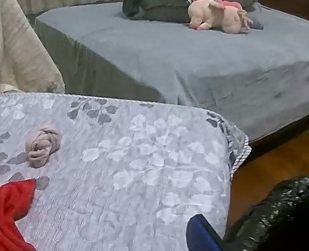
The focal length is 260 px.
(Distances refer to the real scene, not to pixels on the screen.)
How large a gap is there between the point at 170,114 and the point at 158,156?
0.346ft

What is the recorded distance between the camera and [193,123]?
0.391 metres

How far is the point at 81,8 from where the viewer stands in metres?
1.822

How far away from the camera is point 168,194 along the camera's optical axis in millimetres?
274

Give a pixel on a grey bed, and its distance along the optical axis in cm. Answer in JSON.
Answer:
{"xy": [209, 60], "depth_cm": 76.6}

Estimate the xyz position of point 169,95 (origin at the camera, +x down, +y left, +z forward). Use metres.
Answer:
(-0.073, -0.037, 0.639)

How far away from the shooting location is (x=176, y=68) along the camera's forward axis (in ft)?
2.276

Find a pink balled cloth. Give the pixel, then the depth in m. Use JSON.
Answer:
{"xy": [44, 143], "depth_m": 0.308}

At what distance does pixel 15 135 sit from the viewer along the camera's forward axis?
0.363 metres

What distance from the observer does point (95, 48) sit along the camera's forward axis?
963mm

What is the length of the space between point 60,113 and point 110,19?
3.753 feet

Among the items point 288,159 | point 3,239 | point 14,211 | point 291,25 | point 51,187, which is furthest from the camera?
point 291,25

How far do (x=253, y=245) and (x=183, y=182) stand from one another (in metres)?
0.117

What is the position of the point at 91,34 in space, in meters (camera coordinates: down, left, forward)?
(-0.409, 0.260, 1.086)

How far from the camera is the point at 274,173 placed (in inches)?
40.95

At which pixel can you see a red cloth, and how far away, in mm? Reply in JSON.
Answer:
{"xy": [8, 230], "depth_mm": 194}

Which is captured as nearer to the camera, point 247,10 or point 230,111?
point 230,111

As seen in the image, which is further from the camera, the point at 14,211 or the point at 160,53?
the point at 160,53

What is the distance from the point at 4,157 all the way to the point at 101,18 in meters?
1.305

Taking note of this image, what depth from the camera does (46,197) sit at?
264 mm
